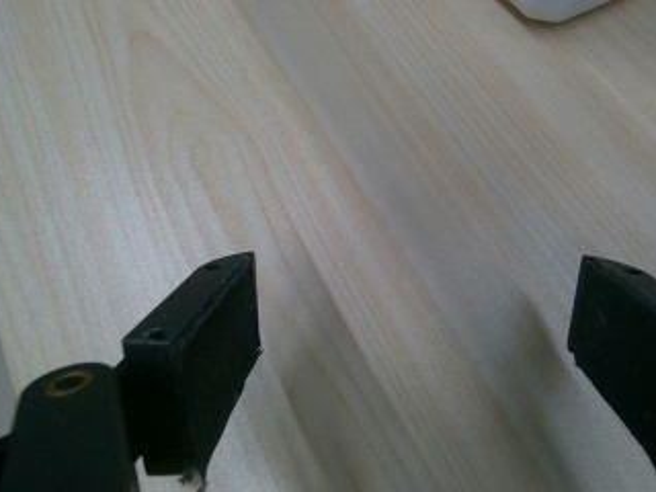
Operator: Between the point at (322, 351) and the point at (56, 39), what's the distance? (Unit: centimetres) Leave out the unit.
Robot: 14.1
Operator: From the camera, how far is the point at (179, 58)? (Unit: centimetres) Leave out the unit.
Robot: 15.2
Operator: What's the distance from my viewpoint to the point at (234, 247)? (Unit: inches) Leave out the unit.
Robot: 5.1
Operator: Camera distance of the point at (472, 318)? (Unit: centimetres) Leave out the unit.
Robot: 11.4
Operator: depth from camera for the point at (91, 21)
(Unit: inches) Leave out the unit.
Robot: 6.3
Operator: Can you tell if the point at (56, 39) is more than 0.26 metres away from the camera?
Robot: No.
